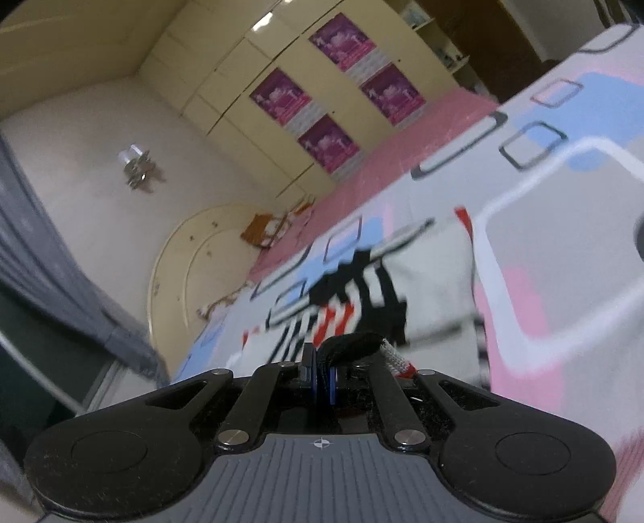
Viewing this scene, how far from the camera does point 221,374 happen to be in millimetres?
90

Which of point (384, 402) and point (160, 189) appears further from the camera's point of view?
point (160, 189)

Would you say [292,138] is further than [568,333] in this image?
Yes

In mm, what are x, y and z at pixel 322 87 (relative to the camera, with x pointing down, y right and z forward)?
(-1644, -9, 2212)

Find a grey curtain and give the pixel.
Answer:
[48,258]

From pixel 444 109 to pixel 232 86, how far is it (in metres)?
1.860

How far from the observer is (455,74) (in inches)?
84.40

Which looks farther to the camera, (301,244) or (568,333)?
(301,244)

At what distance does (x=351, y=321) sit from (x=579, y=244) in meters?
0.309

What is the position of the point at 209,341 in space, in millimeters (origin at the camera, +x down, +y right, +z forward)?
(201, -365, 903)

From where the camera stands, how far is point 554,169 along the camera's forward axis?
0.297 m

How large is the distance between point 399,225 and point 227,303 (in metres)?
1.285

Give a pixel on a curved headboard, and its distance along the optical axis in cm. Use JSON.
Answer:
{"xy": [193, 250], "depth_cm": 182.6}

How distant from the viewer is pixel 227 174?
2.542 metres

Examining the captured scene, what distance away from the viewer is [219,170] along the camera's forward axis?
246.4 centimetres

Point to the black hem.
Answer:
[354, 342]

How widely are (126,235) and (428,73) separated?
2.582 metres

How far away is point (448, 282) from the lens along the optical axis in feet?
1.075

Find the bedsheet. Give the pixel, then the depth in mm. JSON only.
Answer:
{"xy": [564, 225], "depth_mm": 241}

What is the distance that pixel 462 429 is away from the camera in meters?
0.057

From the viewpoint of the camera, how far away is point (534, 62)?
6.221 feet
